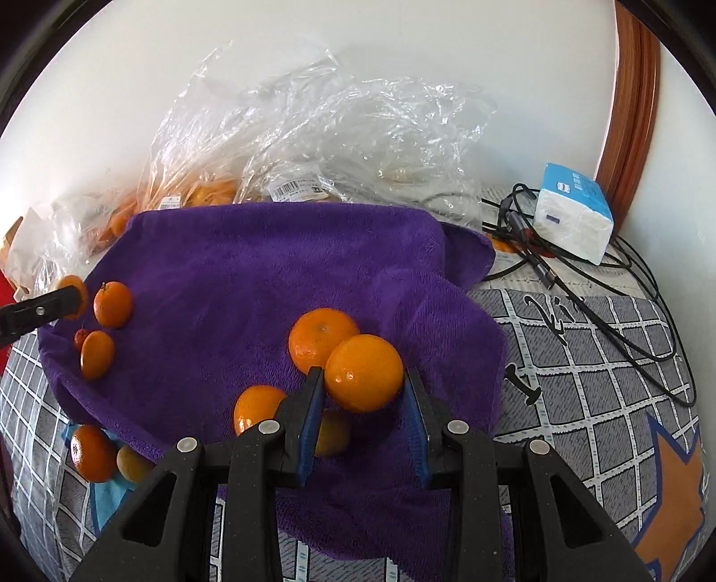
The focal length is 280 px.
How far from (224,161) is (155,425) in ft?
0.985

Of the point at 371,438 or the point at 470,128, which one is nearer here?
the point at 371,438

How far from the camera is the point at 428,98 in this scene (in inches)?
7.39

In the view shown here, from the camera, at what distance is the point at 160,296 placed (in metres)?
0.194

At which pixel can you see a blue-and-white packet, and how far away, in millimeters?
[575, 212], 199 millimeters

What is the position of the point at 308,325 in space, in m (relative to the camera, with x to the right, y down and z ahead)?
(-0.028, 0.011, 0.140)

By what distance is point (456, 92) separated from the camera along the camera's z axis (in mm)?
175

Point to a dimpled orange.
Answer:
[321,344]

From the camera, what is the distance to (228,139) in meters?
0.266

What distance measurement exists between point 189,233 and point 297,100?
18.9 cm

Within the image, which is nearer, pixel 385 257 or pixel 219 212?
pixel 385 257

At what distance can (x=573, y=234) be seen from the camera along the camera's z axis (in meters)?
0.214

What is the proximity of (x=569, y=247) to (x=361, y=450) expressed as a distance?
10.75 inches

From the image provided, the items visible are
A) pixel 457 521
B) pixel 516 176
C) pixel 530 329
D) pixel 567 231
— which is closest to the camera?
pixel 457 521

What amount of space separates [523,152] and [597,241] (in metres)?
0.184

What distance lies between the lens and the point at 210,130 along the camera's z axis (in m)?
0.254

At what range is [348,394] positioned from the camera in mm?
103

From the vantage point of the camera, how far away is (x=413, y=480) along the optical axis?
87mm

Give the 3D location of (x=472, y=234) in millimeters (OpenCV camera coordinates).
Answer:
(84, -54, 195)

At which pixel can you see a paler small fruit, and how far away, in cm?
(330, 431), 10.9 cm
